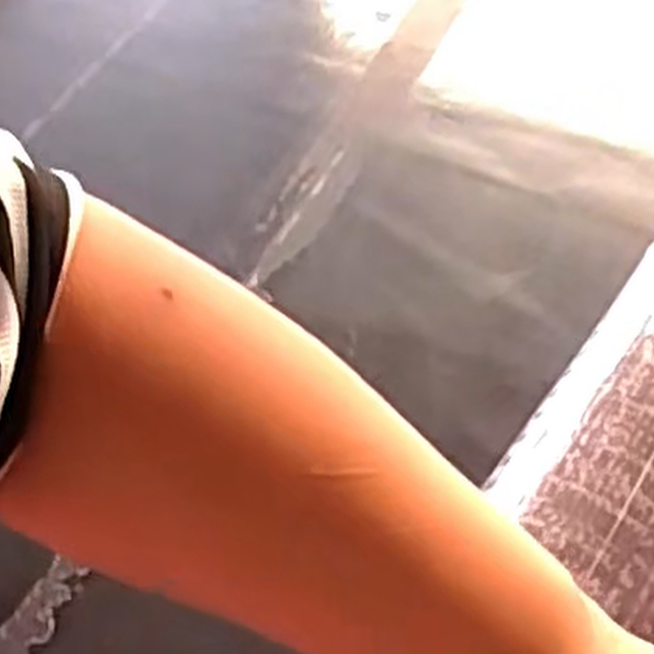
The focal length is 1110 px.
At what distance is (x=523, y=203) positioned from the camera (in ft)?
2.389

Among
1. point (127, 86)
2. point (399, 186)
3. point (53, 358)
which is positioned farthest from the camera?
point (127, 86)

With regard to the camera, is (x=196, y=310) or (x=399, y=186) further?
(x=399, y=186)

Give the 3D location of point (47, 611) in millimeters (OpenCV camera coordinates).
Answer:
(-129, 132, 525)

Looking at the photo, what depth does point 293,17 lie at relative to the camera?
35.31 inches

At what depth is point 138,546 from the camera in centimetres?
35.7

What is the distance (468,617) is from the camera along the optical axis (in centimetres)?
33.7

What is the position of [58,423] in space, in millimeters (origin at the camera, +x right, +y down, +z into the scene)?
(-81, 29, 342)

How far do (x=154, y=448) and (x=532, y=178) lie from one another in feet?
1.524

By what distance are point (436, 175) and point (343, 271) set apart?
115 millimetres

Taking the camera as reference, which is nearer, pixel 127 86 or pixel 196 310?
pixel 196 310

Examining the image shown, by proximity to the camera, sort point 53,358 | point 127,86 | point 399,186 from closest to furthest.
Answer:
point 53,358 < point 399,186 < point 127,86

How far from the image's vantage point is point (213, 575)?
355 mm

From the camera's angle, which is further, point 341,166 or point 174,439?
point 341,166

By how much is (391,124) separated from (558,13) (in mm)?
292

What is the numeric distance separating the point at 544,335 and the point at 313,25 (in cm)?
37.8

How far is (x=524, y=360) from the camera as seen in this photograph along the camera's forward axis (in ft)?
2.053

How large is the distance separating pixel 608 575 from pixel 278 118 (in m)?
0.454

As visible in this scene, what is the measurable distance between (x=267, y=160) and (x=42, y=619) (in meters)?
0.343

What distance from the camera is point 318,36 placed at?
876mm

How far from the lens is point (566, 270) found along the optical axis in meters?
0.675

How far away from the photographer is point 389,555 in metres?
0.340

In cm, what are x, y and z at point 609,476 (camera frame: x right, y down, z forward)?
(11.6, 6.1, 45.0)
